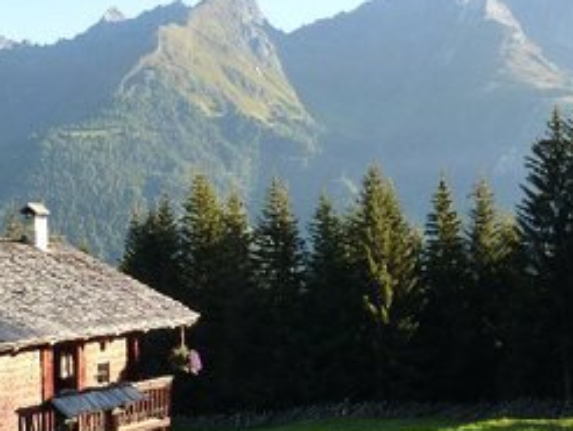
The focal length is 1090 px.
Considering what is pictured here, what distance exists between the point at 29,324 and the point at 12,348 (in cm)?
136

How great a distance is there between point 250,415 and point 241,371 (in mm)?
5575

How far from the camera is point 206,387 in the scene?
233 ft

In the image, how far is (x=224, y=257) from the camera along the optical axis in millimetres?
72692

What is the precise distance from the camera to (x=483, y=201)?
71.7m

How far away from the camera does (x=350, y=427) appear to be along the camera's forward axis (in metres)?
58.2

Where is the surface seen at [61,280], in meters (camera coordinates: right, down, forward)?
(-7.05, 2.02, 33.85)

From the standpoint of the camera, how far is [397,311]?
6878 cm

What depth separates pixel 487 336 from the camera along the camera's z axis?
69281 millimetres

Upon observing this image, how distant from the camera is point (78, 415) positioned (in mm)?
28058

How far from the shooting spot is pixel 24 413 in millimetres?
28796

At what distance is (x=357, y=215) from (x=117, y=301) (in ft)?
125

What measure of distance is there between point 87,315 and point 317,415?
113 ft

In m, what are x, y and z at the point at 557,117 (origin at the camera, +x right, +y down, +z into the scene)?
(16.19, -5.74, 70.15)

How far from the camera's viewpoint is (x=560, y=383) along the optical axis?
217 ft

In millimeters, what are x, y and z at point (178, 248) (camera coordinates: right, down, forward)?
(-7482, 2244, 75625)
